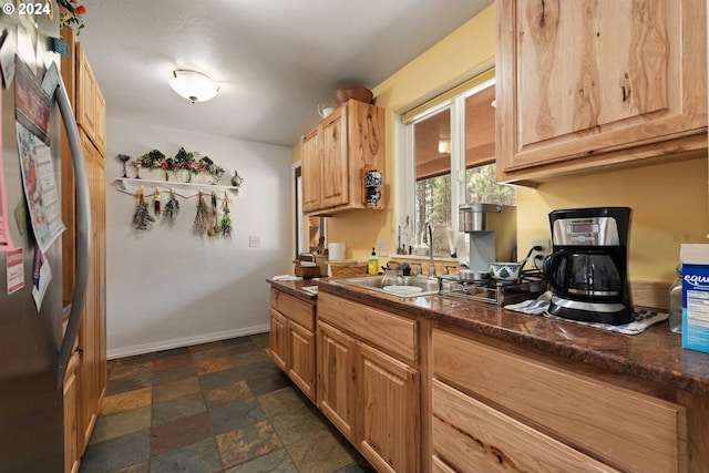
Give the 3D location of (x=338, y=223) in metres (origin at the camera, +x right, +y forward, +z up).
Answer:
(-0.16, 2.95, 0.13)

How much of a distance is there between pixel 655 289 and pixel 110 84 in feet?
11.4

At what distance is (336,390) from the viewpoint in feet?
5.43

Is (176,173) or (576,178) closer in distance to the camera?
(576,178)

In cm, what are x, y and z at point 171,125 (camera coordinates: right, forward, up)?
(-193, 316, 117)

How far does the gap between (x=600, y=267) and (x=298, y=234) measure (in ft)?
11.1

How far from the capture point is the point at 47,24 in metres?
0.69

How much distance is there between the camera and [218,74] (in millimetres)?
2203

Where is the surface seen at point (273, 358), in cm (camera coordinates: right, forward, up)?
(-70, 258, -105)

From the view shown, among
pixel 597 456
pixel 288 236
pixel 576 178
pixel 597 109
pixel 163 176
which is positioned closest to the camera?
pixel 597 456

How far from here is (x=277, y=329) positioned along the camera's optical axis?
2.41m

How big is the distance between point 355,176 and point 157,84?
1721 millimetres

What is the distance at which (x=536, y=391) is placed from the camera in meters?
0.78

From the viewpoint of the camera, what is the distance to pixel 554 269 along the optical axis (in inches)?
38.3

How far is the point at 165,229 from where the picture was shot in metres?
3.21

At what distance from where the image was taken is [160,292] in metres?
3.19

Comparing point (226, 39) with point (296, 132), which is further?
point (296, 132)

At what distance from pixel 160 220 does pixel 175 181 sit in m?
0.45

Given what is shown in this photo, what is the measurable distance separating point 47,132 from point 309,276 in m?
1.98

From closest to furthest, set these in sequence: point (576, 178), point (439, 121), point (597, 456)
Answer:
point (597, 456) < point (576, 178) < point (439, 121)

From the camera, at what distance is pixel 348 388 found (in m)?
1.54

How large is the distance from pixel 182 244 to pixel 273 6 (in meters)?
2.62

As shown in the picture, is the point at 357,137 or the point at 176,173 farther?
the point at 176,173
